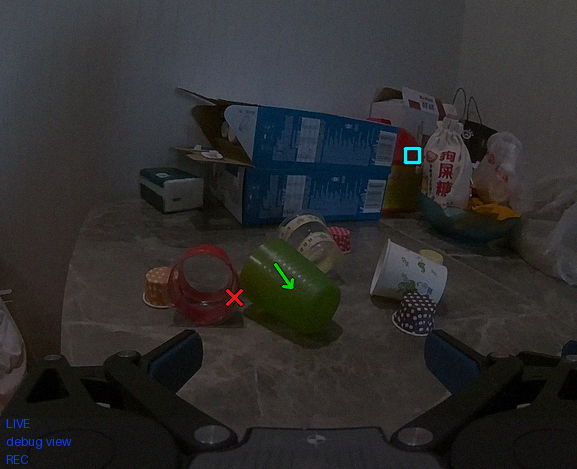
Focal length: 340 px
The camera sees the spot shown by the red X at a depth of 0.331 m.
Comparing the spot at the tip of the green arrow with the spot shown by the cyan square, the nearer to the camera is the spot at the tip of the green arrow.
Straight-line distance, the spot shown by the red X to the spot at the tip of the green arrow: 0.060 m.
